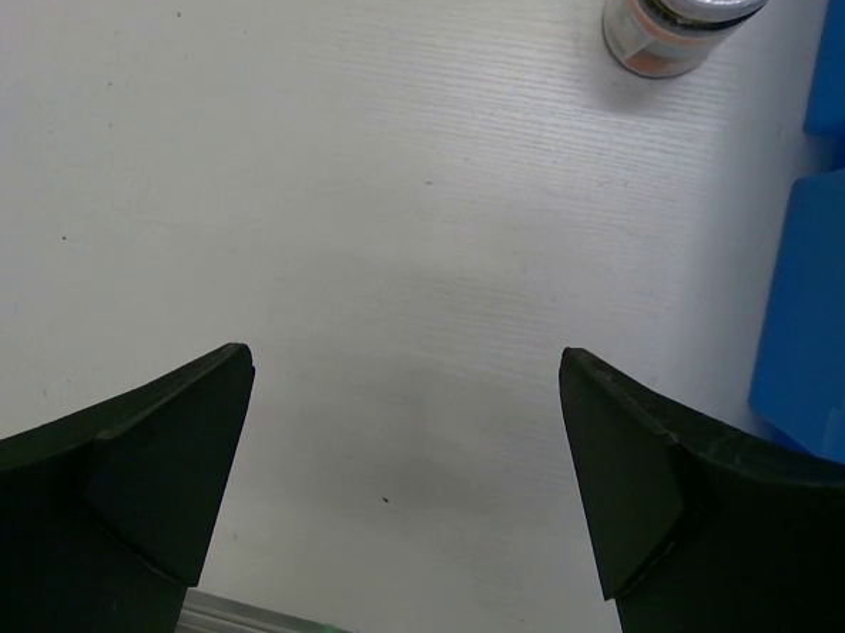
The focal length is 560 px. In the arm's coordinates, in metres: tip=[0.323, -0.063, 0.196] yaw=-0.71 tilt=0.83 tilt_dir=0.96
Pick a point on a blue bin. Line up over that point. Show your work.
Blue bin: pixel (821, 379)
Spot straight below the gripper: (449, 305)
Offset right in the image ≈ 0.166 m
Offset up in the image ≈ -0.023 m
Image right, in the arm's axes = (cos(yaw), sin(yaw)) = (cos(-0.71), sin(-0.71)) = (0.758, -0.652)
Image up, in the arm's axes = (-sin(yaw), cos(yaw)) = (0.652, 0.758)
Move = offset right × image right + offset up × image up = 0.166 × (0.758, -0.652) + (-0.023) × (0.652, 0.758) = (0.111, -0.126) m
Target = tip + move = (0.323, -0.063) + (0.111, -0.126) = (0.434, -0.189) m
Length of the move = √(0.111² + (-0.126)²) = 0.168 m
Lined up before moving (within 0.02 m)? 0.168 ≥ 0.02, so no
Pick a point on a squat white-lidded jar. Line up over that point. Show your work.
Squat white-lidded jar: pixel (676, 4)
Spot straight below the gripper: (449, 305)
Offset right in the image ≈ 0.095 m
Offset up in the image ≈ 0.128 m
Image right, in the arm's axes = (cos(yaw), sin(yaw)) = (cos(-0.71), sin(-0.71)) = (0.758, -0.652)
Image up, in the arm's axes = (-sin(yaw), cos(yaw)) = (0.652, 0.758)
Move = offset right × image right + offset up × image up = 0.095 × (0.758, -0.652) + 0.128 × (0.652, 0.758) = (0.155, 0.035) m
Target = tip + move = (0.323, -0.063) + (0.155, 0.035) = (0.478, -0.028) m
Length of the move = √(0.155² + 0.035²) = 0.159 m
Lined up before moving (within 0.02 m)? 0.159 ≥ 0.02, so no
